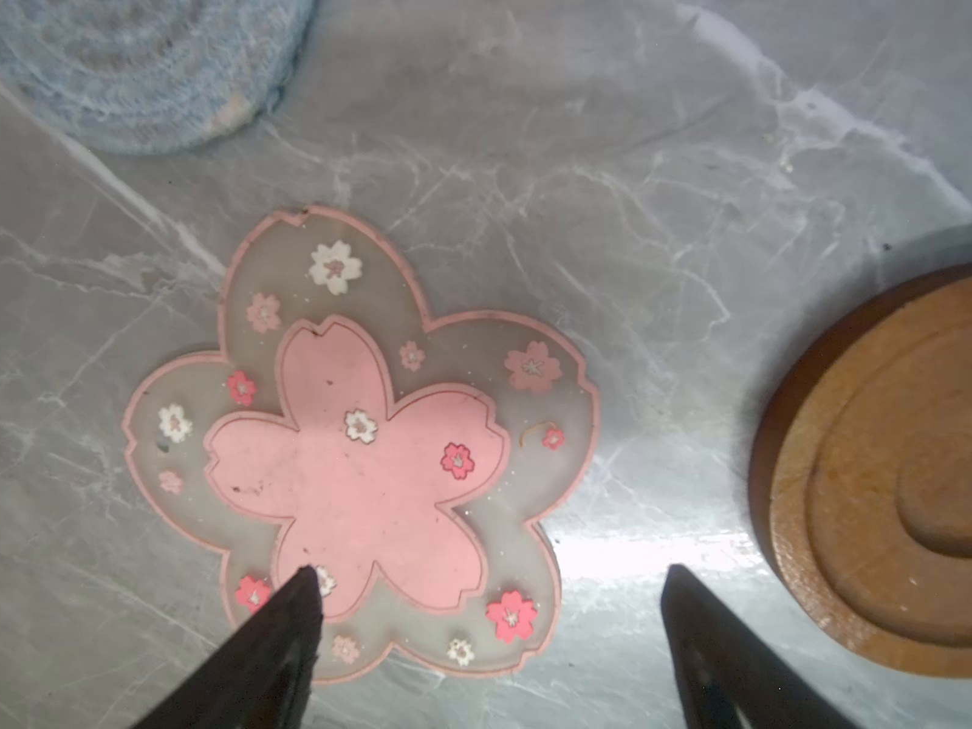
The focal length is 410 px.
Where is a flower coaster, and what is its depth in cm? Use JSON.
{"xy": [375, 441], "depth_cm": 13.1}
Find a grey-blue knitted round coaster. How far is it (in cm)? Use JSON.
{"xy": [148, 77], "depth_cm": 10.9}
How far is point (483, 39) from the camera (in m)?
0.10
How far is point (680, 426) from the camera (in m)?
0.12
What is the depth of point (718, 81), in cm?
10.1
